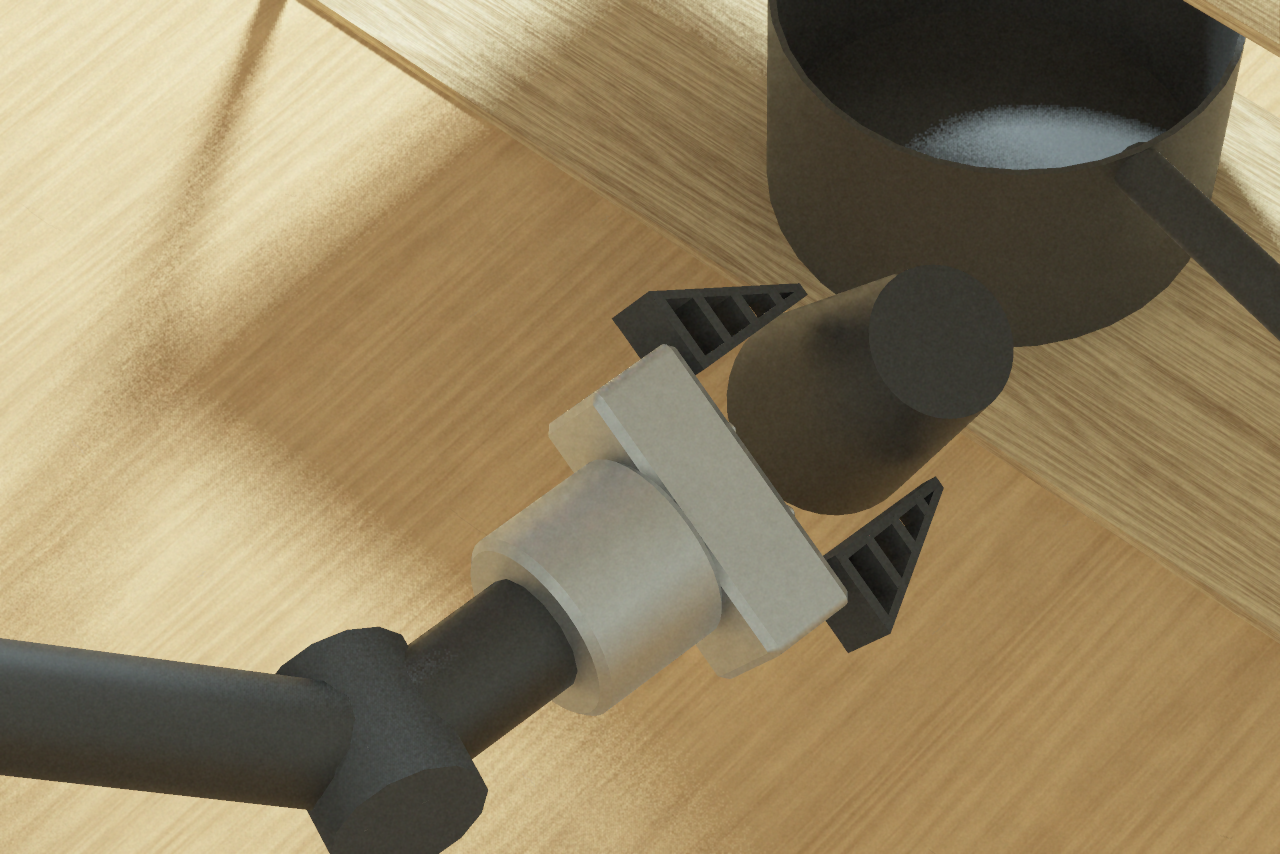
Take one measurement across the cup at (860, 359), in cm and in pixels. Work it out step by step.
Real size ≈ 6.6 cm
Edges: (819, 300), (930, 457)
Apparent size = √((930 - 819)² + (457 - 300)²) = 192 px
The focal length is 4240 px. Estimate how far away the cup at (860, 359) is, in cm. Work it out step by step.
Depth = focal length · real size / apparent size = 4240 · 6.6 / 192 = 145.8 cm
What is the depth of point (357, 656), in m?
1.351
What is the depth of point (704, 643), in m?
1.428
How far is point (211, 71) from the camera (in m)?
1.894
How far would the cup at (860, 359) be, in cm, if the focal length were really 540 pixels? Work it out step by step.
Depth = focal length · real size / apparent size = 540 · 6.6 / 192 = 18.6 cm
